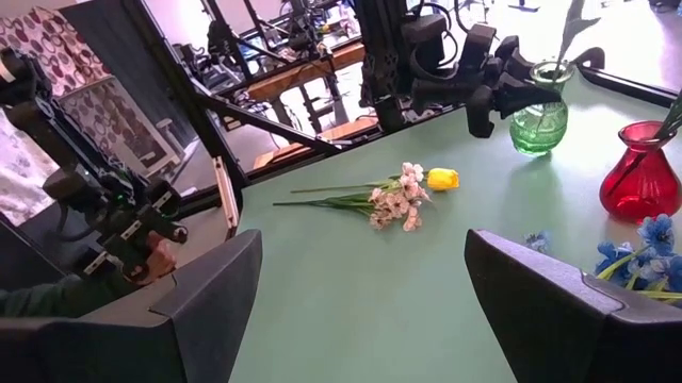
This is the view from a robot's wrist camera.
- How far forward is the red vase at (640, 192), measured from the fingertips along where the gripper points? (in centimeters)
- roughly 23.8 centimeters
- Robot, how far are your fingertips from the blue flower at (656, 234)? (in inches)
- roughly 10.4 inches
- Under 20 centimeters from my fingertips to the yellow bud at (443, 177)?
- no
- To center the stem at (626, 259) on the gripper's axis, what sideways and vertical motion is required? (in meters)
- right 0.212 meters / down 0.089 meters
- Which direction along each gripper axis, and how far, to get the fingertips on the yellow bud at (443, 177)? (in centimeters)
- right 14.5 centimeters / down 11.1 centimeters / forward 39.8 centimeters
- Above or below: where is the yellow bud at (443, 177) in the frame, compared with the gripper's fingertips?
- above
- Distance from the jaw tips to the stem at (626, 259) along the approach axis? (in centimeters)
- roughly 13.5 centimeters
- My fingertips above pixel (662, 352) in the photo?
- yes
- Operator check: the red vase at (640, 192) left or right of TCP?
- right
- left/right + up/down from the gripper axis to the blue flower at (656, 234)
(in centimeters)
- right 22.1 centimeters / down 6.4 centimeters
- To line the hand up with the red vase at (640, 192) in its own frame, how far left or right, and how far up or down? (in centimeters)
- right 30.2 centimeters / down 7.3 centimeters
